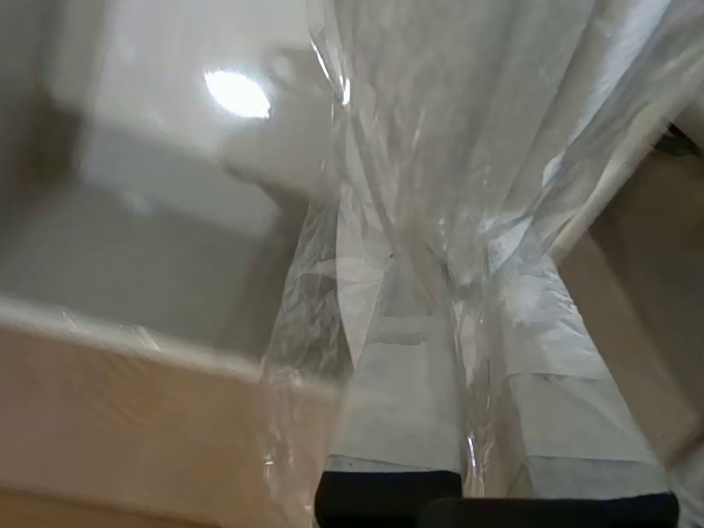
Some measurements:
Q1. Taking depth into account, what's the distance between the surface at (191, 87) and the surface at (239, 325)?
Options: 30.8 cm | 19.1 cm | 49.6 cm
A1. 19.1 cm

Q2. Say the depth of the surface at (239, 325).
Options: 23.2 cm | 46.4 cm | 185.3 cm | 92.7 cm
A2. 46.4 cm

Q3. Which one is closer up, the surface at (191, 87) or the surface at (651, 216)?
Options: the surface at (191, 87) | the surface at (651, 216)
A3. the surface at (191, 87)

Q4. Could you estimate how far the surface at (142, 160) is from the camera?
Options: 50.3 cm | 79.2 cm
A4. 50.3 cm

